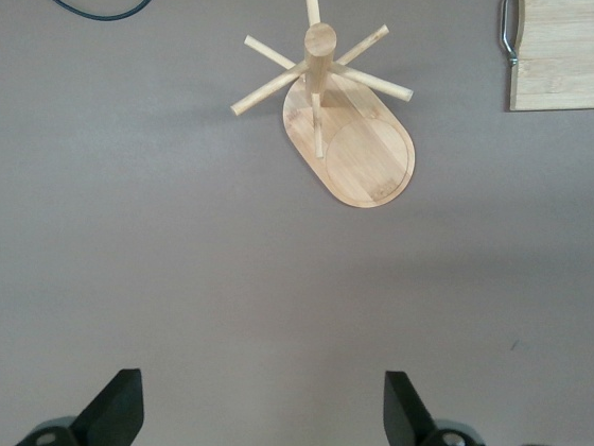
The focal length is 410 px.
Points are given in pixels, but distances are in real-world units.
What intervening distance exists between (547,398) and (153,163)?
72.9 centimetres

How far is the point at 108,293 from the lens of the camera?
0.64 m

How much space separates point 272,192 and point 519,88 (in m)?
0.37

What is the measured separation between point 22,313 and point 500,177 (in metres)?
0.78

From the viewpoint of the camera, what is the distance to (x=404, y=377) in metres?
0.14

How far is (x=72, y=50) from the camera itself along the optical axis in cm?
59.4

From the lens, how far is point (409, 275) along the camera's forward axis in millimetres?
634

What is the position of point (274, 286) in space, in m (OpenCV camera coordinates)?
(-0.036, 0.099, 0.639)

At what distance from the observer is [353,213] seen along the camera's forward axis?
0.62 m

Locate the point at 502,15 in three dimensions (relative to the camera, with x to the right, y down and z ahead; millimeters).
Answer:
(282, -285, 578)

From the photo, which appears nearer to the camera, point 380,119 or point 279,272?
point 380,119

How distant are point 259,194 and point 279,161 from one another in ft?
0.19

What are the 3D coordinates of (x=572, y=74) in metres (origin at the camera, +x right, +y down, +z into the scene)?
(0.377, -0.202, 0.575)

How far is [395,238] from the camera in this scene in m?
0.63

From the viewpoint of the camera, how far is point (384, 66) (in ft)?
1.94

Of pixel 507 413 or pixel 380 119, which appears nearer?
pixel 380 119

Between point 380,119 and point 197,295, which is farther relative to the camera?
point 197,295

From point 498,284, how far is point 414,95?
1.029 feet

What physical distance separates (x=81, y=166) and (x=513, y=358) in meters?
0.74

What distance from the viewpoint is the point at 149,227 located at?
62.9 centimetres

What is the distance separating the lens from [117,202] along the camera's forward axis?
2.046ft
